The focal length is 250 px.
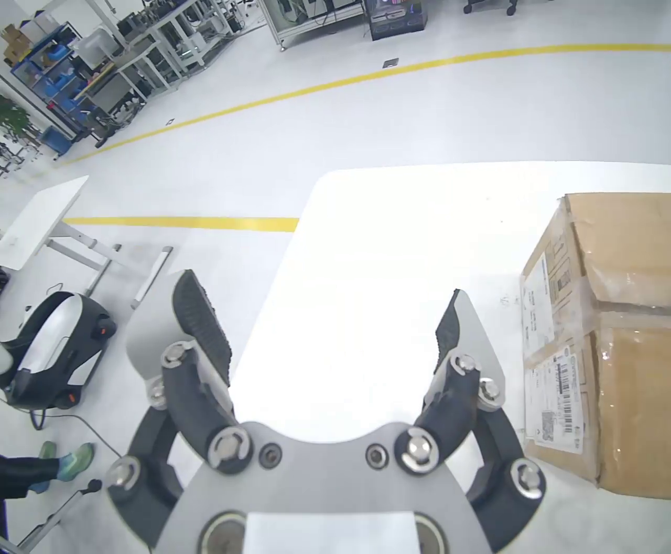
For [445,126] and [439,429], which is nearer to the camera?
[439,429]

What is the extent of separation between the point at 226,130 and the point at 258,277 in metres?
1.811

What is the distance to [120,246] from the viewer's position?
6.894 feet

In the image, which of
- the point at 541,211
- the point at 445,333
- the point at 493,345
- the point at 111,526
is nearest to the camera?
the point at 445,333

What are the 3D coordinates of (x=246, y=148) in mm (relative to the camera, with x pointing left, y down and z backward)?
(680, -1095, -2054)

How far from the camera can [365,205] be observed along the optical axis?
0.525 m

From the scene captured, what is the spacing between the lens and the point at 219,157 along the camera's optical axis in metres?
2.150

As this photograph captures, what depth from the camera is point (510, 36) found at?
1555 mm

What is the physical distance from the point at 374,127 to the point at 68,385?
8.079ft

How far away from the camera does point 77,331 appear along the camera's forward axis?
138.2cm

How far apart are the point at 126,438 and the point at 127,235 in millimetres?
1715

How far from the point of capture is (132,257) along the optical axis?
1.939 meters

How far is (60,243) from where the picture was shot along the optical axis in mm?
2436

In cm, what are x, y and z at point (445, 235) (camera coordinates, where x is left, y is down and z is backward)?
(-20.5, -7.8, -43.3)

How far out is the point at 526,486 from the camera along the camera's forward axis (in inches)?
2.44

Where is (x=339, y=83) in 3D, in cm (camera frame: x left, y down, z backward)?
(-9.9, -160.9, -199.1)

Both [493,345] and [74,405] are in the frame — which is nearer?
[493,345]

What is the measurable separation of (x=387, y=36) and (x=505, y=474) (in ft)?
9.861

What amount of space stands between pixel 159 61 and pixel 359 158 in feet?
15.355

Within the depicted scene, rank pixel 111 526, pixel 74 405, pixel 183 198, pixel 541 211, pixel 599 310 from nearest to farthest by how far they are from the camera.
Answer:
1. pixel 599 310
2. pixel 541 211
3. pixel 111 526
4. pixel 74 405
5. pixel 183 198

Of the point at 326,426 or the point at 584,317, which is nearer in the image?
the point at 584,317

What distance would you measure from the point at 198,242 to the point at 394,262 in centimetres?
163.2

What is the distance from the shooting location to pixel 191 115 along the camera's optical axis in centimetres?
290.8
